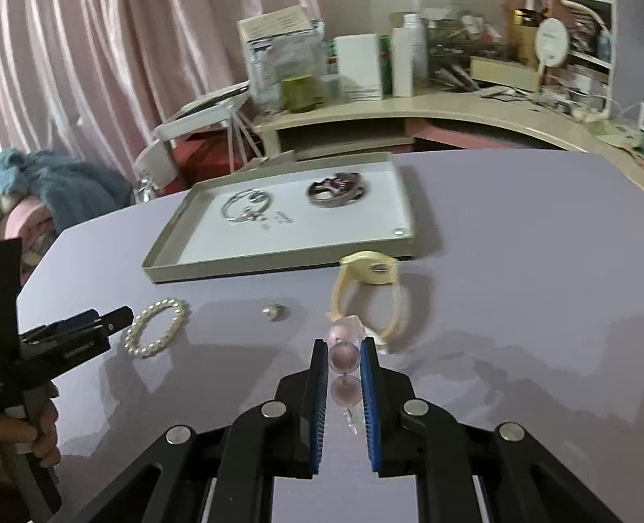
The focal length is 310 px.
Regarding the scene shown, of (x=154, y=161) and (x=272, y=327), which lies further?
(x=154, y=161)

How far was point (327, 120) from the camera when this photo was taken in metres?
0.696

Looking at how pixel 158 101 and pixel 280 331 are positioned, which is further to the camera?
pixel 158 101

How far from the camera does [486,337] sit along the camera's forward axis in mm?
211

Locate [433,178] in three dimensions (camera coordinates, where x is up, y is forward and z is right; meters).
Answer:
(0.110, 0.384, 0.145)

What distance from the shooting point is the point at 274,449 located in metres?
0.067

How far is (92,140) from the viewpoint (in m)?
0.971

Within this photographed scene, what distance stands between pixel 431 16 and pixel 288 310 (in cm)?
99.2

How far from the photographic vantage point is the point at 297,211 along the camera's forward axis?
37.6 cm

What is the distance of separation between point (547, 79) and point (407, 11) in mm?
522

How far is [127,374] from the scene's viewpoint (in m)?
0.245

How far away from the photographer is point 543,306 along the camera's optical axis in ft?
0.707

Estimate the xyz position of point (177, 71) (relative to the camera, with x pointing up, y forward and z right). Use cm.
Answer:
(67.9, 88.0, -52.9)

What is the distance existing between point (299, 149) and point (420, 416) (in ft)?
2.550

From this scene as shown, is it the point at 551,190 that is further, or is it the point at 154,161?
the point at 154,161

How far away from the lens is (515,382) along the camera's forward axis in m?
0.178

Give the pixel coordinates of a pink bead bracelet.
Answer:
(344, 359)

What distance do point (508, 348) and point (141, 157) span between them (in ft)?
2.630
